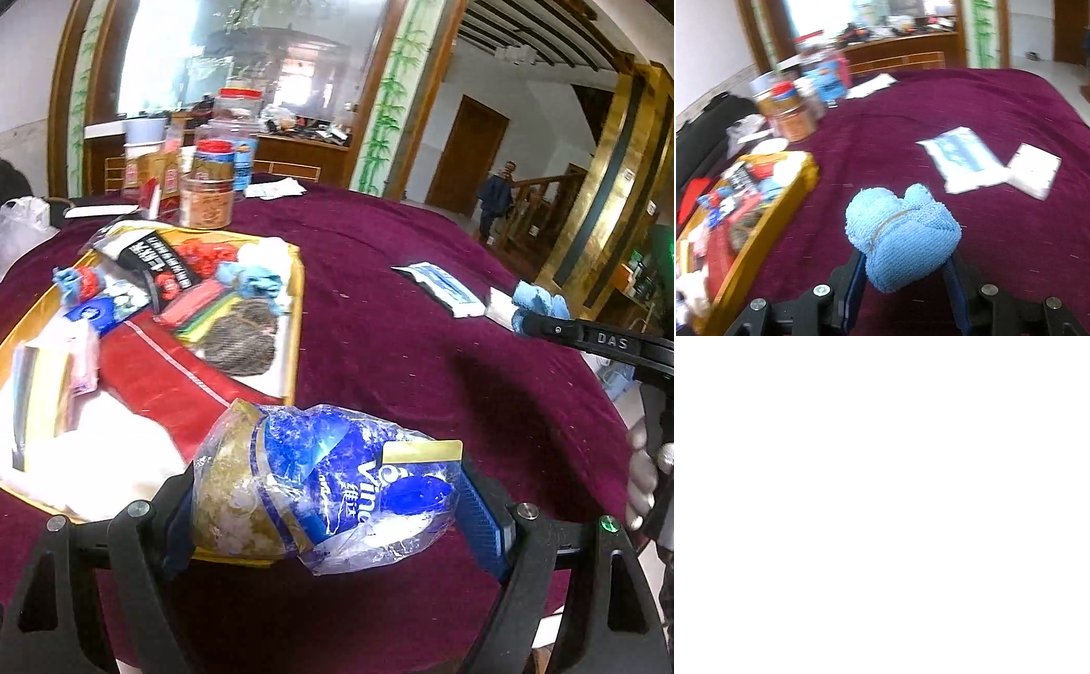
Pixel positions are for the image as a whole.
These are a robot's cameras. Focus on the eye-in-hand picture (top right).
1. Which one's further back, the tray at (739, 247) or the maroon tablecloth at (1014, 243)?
tray
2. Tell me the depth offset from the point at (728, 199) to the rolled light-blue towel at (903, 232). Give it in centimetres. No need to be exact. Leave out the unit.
-24
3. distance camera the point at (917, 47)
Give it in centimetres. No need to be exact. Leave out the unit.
110
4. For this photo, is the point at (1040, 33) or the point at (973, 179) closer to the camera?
point at (973, 179)
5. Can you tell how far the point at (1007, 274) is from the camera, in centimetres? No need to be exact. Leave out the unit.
17
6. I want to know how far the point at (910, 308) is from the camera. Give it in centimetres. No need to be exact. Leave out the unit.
17
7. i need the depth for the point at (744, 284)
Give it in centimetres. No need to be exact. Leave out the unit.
21
